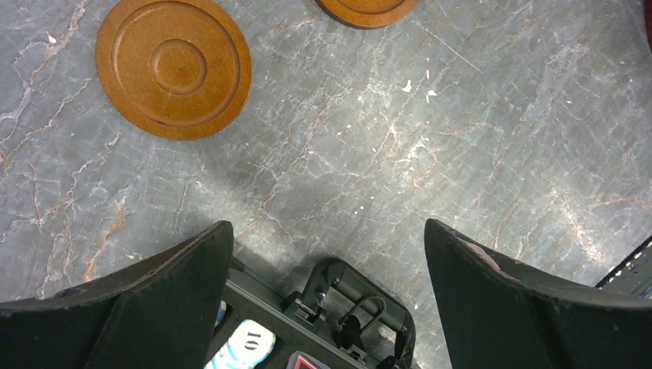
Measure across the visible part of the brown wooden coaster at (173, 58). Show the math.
Actual size ≈ 10.8 cm
Opposite edges: (98, 69), (251, 69)
Size in pixels = 251 − 98 = 153 px
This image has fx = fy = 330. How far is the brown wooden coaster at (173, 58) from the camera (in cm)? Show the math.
Depth = focal length × actual size / size in pixels = 330 × 10.8 / 153 = 23.3 cm
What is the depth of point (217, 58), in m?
0.255
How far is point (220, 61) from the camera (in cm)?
25.6
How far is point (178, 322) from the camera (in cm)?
9.5
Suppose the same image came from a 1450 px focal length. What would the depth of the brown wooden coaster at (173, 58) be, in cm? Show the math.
Depth = focal length × actual size / size in pixels = 1450 × 10.8 / 153 = 102.4 cm
